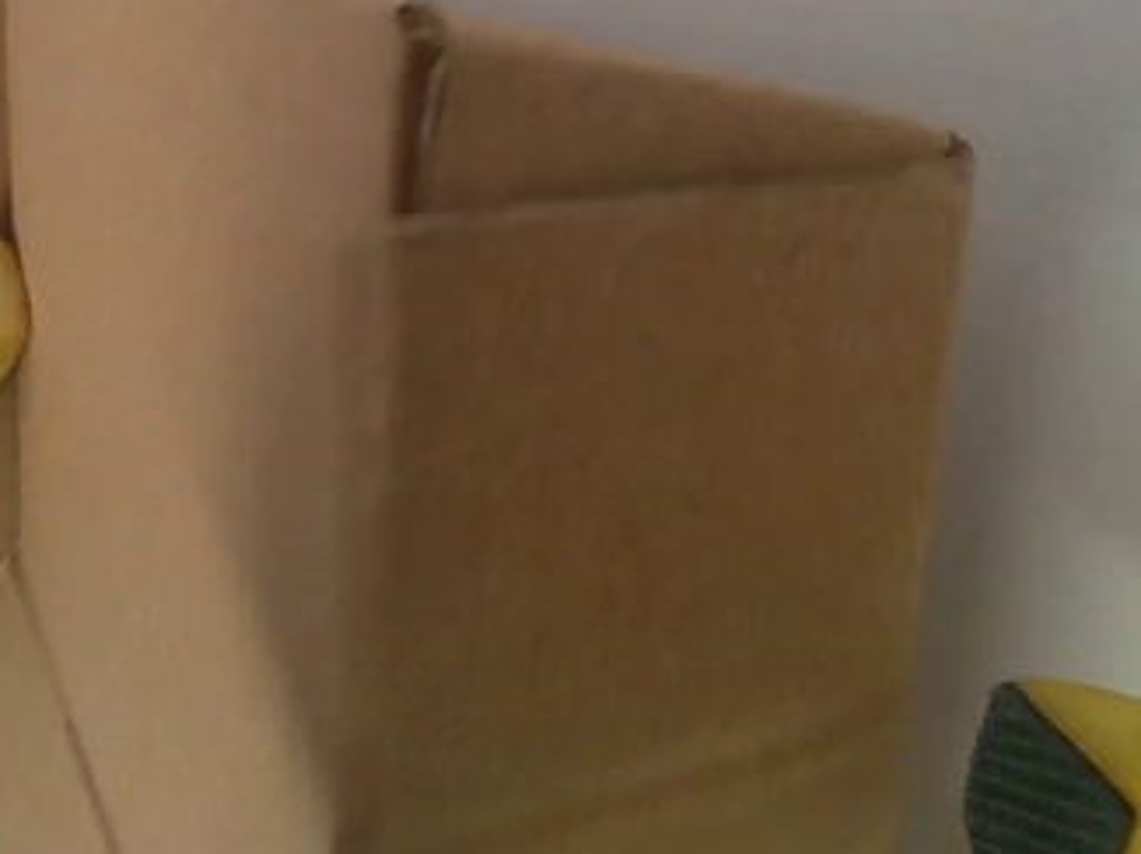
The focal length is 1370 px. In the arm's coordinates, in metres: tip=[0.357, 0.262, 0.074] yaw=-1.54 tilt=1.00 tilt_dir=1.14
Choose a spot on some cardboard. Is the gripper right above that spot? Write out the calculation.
Cardboard: pixel (407, 659)
Going straight down, the gripper lands at: (435, 759)
Offset right in the image ≈ 0.004 m
Offset up in the image ≈ 0.010 m
Image right, in the arm's axes = (cos(yaw), sin(yaw)) = (cos(-1.54), sin(-1.54)) = (0.031, -1.000)
Image up, in the arm's axes = (-sin(yaw), cos(yaw)) = (1.000, 0.031)
Move = offset right × image right + offset up × image up = 0.004 × (0.031, -1.000) + 0.010 × (1.000, 0.031) = (0.010, -0.004) m
Goal = tip + move = (0.357, 0.262) + (0.010, -0.004) = (0.367, 0.258) m
Length of the move = √(0.010² + (-0.004)²) = 0.011 m
Lined up (within 0.02 m)? 0.011 < 0.02, so yes
